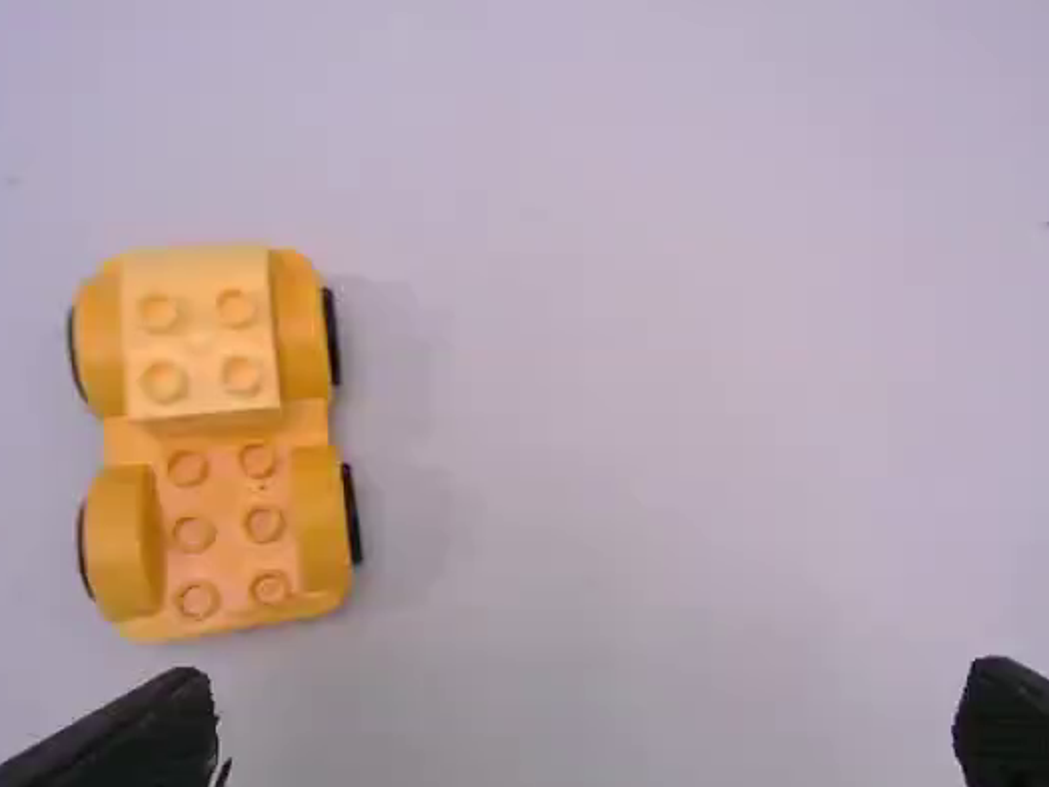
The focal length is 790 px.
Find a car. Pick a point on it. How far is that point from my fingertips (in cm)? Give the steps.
Where the fingertips would meet: at (591, 709), depth ≈ 9.5 cm
Car: at (216, 518), depth ≈ 18.8 cm
Forward = object depth − fingertip depth = 18.8 − 9.5 = 9.3 cm
Right of the fingertips ≈ -9.0 cm
Down from the fingertips ≈ -1.2 cm
Total distance = √(forward² + right² + down²) = √(9.3² + (-9.0)² + (-1.2)²) = 13.0 cm
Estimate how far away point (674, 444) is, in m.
0.247
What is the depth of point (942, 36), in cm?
31.7
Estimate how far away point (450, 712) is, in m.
0.212
